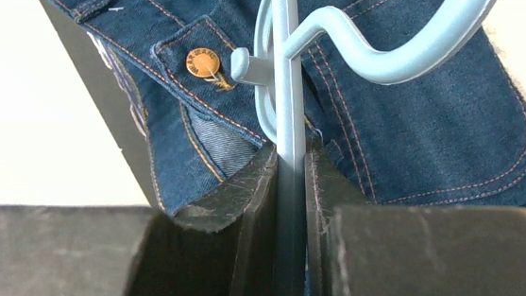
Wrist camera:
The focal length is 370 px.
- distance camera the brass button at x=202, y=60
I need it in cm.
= 19.0
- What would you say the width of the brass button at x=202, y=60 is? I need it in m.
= 0.016
